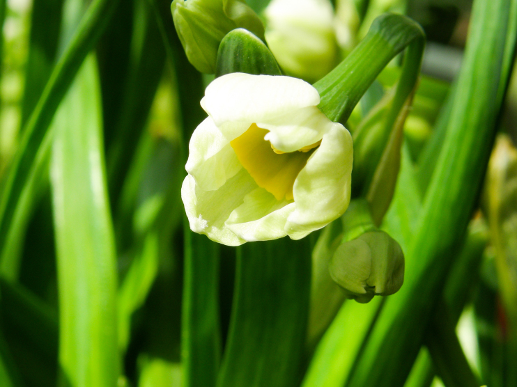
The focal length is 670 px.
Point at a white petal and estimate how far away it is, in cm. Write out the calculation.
Position in the image: (266, 108)
Edge pixels: (205, 96), (329, 121)
Size in pixels = sqrt((329 - 205)^2 + (121 - 96)^2) = 126 px
Physical size ≈ 1.9 cm
Depth = focal length * physical size / size in pixels = 670 * 1.9 / 126 = 10.1 cm
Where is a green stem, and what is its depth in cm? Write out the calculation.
Position in the image: (372, 65)
Edge pixels: (322, 111), (417, 25)
Size in pixels = sqrt((417 - 322)^2 + (111 - 25)^2) = 128 px
Physical size ≈ 2.2 cm
Depth = focal length * physical size / size in pixels = 670 * 2.2 / 128 = 11.5 cm
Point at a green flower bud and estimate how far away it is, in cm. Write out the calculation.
Position in the image: (366, 257)
Edge pixels: (353, 200), (375, 295)
Size in pixels = sqrt((375 - 353)^2 + (295 - 200)^2) = 98 px
Physical size ≈ 1.7 cm
Depth = focal length * physical size / size in pixels = 670 * 1.7 / 98 = 11.6 cm
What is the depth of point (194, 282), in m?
0.154
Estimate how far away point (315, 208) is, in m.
0.100
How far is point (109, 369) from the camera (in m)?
0.164
